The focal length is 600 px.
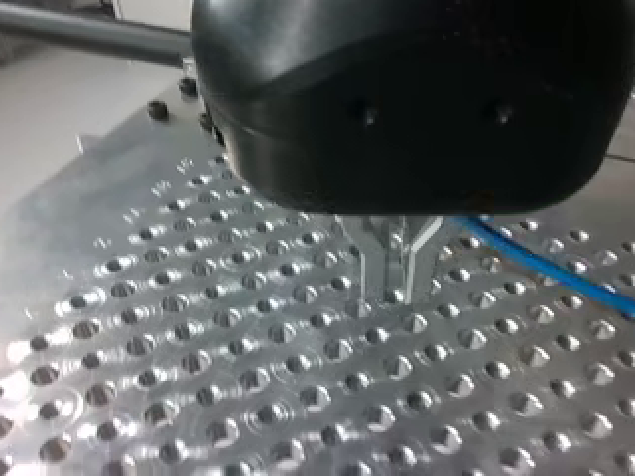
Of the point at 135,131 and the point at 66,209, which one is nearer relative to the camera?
the point at 66,209

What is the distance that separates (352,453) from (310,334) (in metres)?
0.045

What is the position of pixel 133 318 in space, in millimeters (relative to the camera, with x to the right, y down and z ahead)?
(-61, 27, 206)

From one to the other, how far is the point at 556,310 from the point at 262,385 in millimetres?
105

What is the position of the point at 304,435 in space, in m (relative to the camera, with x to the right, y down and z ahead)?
(-0.004, 0.056, 0.169)

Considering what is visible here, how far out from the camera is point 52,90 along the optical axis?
1.855 m

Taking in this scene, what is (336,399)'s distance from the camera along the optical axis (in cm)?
17.9

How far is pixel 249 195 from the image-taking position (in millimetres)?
262

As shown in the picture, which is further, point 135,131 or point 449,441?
point 135,131

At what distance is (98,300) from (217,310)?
42 millimetres

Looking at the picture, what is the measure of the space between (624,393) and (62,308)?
0.184 m

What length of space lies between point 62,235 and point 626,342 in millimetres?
211

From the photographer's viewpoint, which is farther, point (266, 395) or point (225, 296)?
point (225, 296)

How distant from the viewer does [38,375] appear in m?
0.186

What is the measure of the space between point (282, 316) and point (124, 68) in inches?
76.23

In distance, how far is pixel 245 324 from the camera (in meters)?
0.203

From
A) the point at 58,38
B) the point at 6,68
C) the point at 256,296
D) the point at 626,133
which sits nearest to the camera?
the point at 256,296

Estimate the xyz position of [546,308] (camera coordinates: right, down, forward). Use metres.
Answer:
(0.081, 0.025, 0.209)

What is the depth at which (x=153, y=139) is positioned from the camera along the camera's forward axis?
0.298 meters

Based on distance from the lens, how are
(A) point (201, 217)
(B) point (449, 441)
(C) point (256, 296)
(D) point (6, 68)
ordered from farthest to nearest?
(D) point (6, 68), (A) point (201, 217), (C) point (256, 296), (B) point (449, 441)

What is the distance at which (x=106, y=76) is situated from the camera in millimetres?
1924

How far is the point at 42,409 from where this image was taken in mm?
176

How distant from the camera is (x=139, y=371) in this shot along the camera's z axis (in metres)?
0.187
